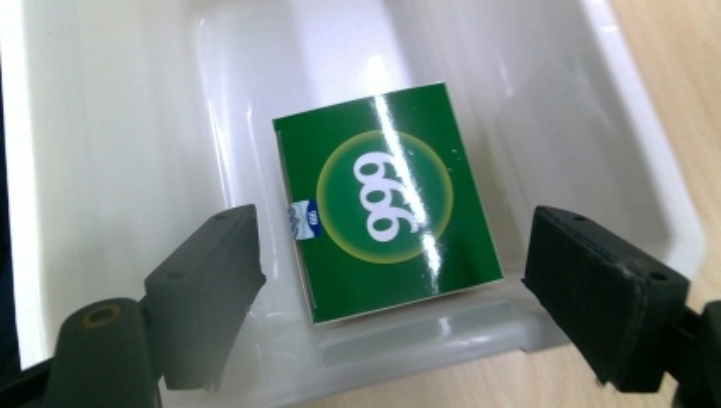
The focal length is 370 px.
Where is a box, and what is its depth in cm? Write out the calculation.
Location: (397, 250)
Edges: (359, 99), (408, 302)
Apparent size = sqrt((408 - 359)^2 + (302 - 99)^2) = 209 px
True size: about 8.4 cm
Distance = focal length * true size / apparent size = 370 * 8.4 / 209 = 14.9 cm
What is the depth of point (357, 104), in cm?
15.4
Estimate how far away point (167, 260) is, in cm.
7.1
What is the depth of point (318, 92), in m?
0.241
